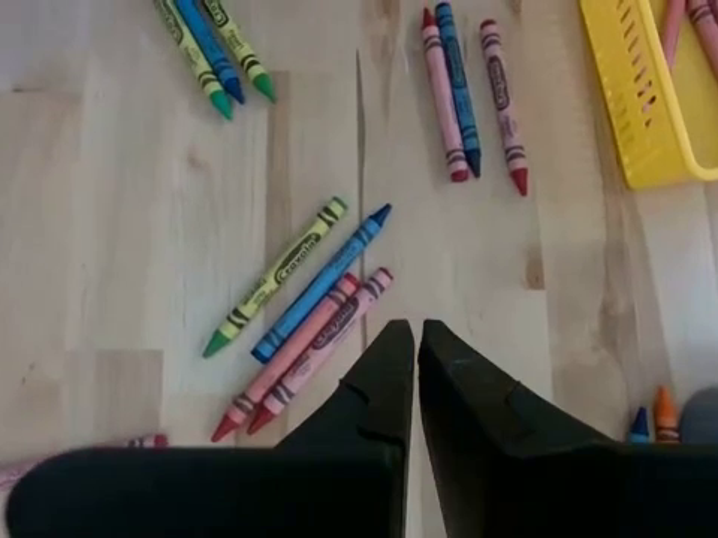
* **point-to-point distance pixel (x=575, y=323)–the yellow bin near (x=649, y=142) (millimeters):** 87
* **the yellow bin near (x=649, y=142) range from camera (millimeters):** 206
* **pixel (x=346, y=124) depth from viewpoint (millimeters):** 237
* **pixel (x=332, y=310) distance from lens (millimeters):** 217
